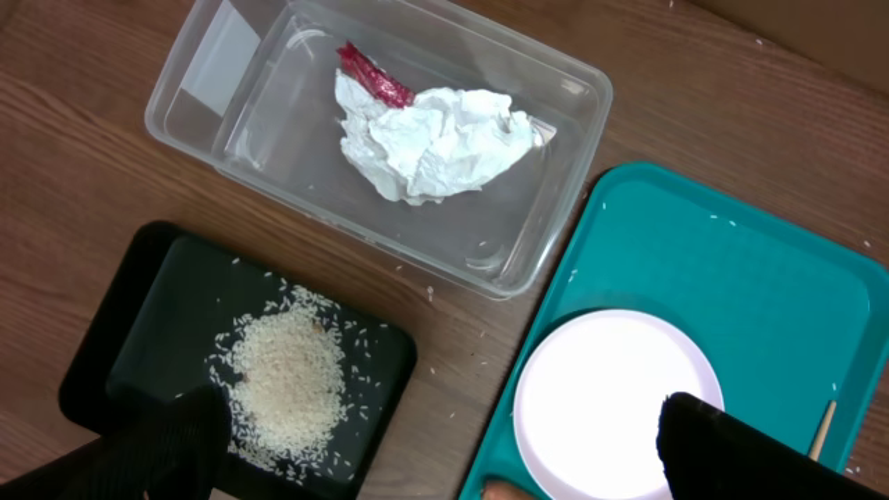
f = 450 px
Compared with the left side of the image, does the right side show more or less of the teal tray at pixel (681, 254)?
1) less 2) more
2
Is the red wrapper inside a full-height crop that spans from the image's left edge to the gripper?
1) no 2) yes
2
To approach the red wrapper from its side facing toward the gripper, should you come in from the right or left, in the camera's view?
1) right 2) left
1
